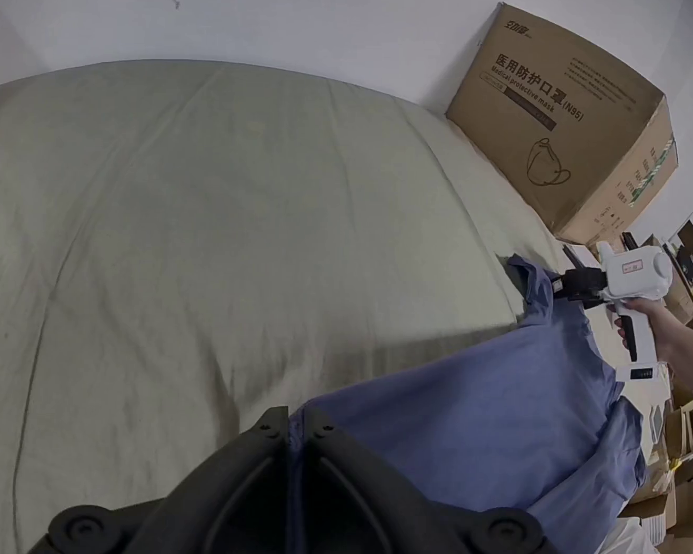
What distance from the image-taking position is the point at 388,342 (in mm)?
257

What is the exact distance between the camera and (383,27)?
2.172 ft

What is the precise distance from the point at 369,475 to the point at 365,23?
954 millimetres

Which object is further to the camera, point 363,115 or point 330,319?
point 363,115

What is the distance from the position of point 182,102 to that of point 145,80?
0.163m

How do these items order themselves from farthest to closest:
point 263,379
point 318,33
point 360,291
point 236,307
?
point 318,33 > point 360,291 > point 236,307 > point 263,379

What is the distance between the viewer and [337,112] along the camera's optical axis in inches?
21.81

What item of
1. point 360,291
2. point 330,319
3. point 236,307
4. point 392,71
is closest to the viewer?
point 236,307

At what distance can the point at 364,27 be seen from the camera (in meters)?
0.653

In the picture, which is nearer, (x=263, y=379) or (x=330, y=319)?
(x=263, y=379)

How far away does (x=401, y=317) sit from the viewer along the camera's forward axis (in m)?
0.281

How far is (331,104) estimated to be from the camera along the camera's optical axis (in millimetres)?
580

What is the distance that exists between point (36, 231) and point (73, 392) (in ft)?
0.575

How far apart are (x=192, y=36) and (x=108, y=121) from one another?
43.7 cm

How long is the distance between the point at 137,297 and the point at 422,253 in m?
0.304

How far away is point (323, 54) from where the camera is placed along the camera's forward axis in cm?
69.2

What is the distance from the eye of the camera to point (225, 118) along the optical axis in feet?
1.306

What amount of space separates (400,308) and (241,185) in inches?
8.53

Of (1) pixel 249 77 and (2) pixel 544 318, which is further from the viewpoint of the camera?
(1) pixel 249 77

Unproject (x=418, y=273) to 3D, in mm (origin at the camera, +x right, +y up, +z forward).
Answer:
(81, 5, 330)

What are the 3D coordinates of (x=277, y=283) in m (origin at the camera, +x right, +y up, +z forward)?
(-0.059, -0.006, 0.250)

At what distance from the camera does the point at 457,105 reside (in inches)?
36.02

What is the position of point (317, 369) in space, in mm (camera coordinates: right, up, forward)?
(-21, -70, 218)
